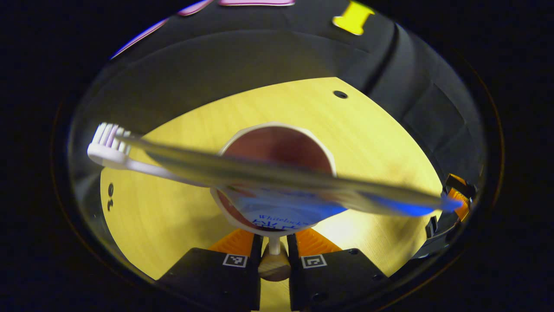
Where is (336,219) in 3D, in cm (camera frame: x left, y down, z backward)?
(-9.8, 11.2, -19.4)

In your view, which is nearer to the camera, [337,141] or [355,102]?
[337,141]

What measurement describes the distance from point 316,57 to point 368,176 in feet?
1.305

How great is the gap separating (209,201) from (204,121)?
219mm

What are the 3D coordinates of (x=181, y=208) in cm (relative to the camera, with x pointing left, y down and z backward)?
(17.9, 10.5, -20.1)

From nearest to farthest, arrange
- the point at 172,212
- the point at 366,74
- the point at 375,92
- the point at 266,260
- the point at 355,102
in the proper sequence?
the point at 266,260, the point at 172,212, the point at 355,102, the point at 366,74, the point at 375,92

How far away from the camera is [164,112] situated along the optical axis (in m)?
0.241

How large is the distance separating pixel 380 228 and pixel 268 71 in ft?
1.575

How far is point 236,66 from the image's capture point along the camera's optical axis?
0.789 ft

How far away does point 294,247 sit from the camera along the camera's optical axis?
0.084 meters

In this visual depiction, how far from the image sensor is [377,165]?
0.778 ft

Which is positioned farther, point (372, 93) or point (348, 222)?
point (372, 93)

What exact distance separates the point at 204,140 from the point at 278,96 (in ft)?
0.776

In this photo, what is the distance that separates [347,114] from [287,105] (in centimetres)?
16.6

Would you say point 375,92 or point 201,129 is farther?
point 375,92

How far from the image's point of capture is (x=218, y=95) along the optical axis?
30.5cm

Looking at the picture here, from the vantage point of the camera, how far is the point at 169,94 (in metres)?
0.206

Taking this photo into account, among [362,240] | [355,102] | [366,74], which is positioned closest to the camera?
[362,240]

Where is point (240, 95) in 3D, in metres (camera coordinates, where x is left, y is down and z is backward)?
(0.103, -0.207, -0.348)

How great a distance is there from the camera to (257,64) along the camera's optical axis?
26.2cm

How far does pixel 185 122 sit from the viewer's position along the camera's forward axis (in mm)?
302

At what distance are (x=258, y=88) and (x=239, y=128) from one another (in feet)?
0.600

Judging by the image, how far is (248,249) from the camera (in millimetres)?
78
